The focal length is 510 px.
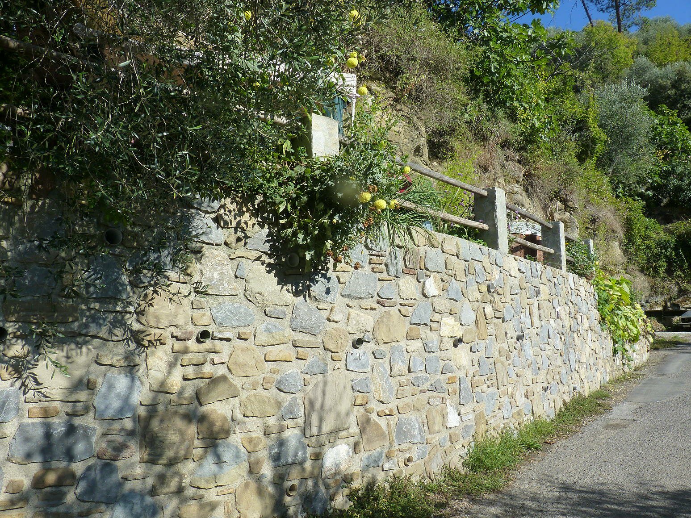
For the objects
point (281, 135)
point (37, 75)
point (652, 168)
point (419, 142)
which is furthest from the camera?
point (652, 168)

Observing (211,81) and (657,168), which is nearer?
(211,81)

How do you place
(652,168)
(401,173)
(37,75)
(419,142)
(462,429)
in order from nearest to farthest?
(37,75) < (401,173) < (462,429) < (419,142) < (652,168)

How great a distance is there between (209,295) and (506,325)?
3910 millimetres

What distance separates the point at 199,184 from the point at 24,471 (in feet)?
5.29

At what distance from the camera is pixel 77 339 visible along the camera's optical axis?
259 cm

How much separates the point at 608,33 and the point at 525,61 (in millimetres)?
13638

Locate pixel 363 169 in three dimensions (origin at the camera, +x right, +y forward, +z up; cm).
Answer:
(12, 335, 59)

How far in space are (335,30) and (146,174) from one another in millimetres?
1387

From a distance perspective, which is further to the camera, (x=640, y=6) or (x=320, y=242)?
(x=640, y=6)

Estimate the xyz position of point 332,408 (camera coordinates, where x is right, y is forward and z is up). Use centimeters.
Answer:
(-9, 363, -106)

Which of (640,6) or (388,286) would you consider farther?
(640,6)

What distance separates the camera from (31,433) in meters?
2.41

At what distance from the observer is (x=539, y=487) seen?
14.6 ft

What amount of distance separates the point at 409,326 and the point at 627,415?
4528 millimetres

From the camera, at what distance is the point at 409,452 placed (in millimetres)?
4230

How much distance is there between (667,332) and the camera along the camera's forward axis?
18125mm

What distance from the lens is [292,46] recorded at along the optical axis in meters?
2.78

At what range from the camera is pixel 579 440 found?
5.96 metres

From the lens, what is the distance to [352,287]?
3.93 m

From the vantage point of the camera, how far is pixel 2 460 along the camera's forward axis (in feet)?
7.64

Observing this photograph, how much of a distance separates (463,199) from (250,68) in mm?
5192

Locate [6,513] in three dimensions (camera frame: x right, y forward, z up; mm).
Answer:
(-1528, 2305, -1147)
